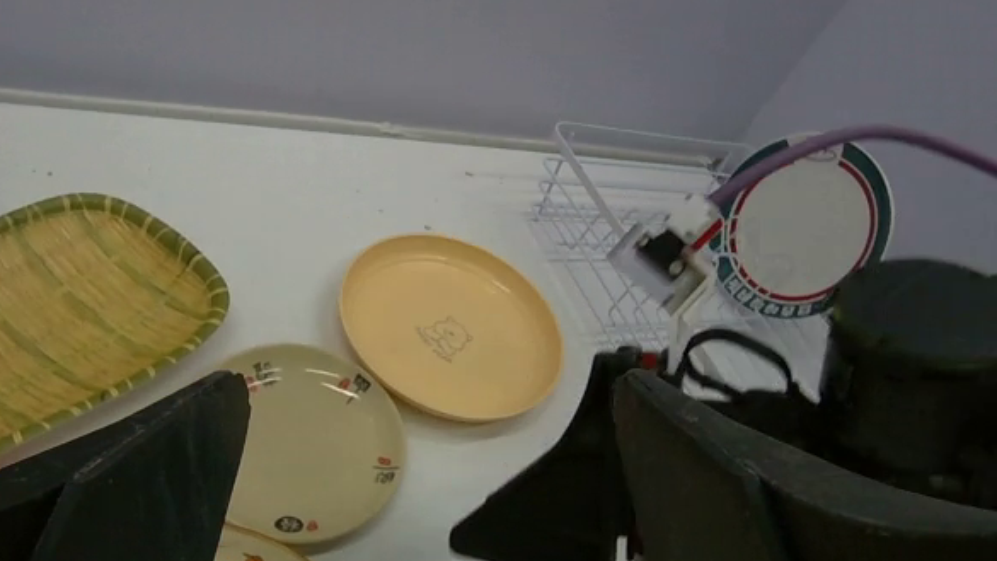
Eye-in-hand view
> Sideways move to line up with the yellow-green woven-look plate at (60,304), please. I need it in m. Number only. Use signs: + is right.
-0.265
